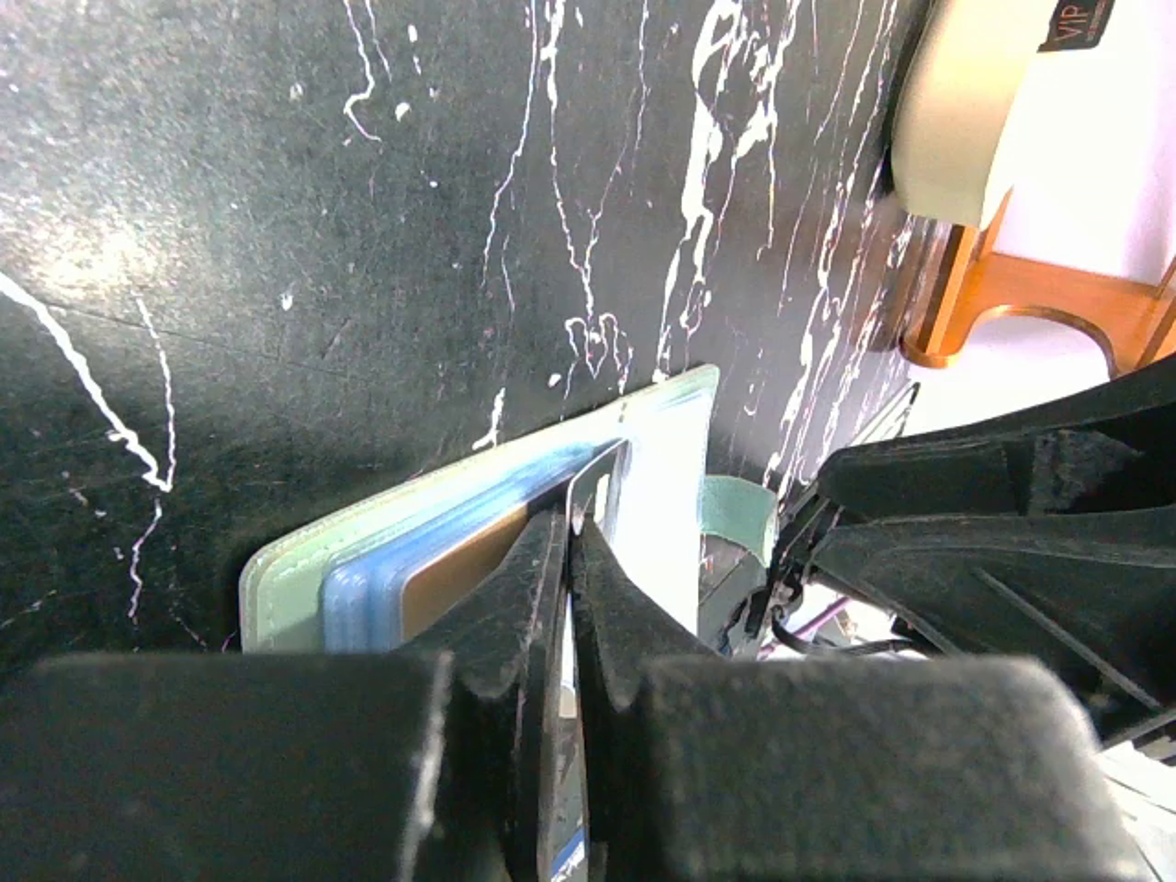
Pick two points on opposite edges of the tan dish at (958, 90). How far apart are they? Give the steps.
Physical span: about 4.2 cm
Edge pixels: (904, 80), (1008, 115)
Apparent span = sqrt((1008 - 904)^2 + (115 - 80)^2) = 110 px
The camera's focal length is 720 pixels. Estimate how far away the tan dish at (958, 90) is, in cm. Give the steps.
Distance from the camera = focal length * physical span / apparent span = 720 * 4.2 / 110 = 27.5 cm
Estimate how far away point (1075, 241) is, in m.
0.59
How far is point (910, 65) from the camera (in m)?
0.29
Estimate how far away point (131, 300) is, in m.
0.07
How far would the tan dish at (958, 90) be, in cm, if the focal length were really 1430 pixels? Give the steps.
Distance from the camera = focal length * physical span / apparent span = 1430 * 4.2 / 110 = 54.6 cm
